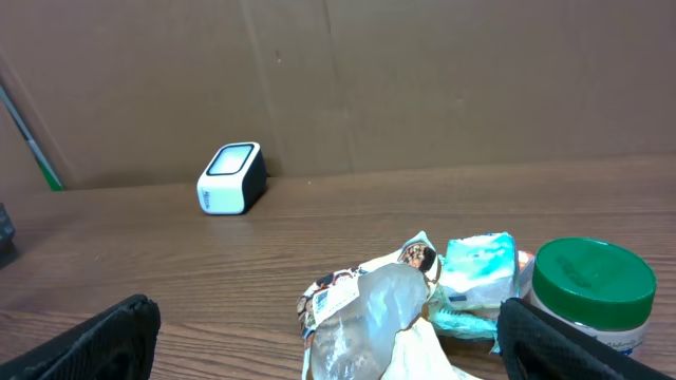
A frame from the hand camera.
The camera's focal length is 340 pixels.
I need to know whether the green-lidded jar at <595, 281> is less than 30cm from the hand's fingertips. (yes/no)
yes

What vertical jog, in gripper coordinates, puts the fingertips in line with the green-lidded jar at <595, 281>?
down: 7.1cm

